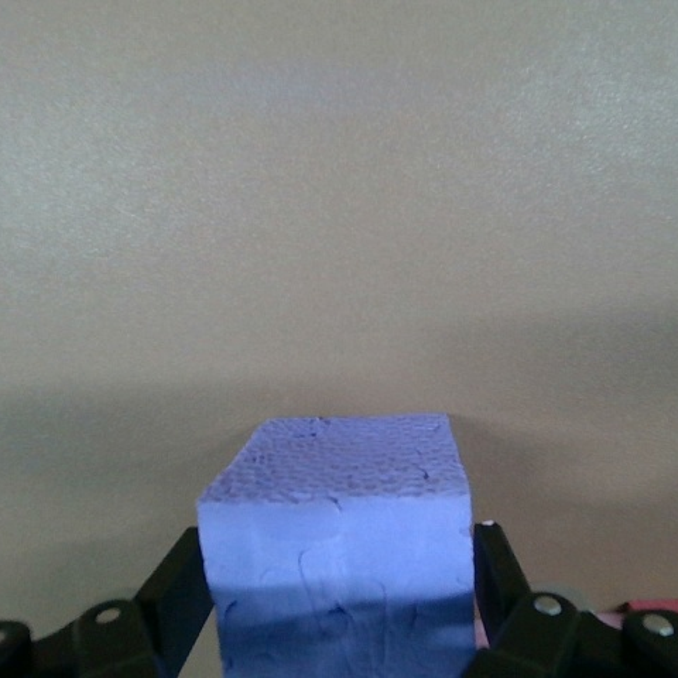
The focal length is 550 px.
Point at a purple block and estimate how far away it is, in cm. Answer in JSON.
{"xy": [336, 521], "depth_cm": 11.8}
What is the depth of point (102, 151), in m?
0.167
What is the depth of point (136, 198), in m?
0.169
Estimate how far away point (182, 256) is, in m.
0.171
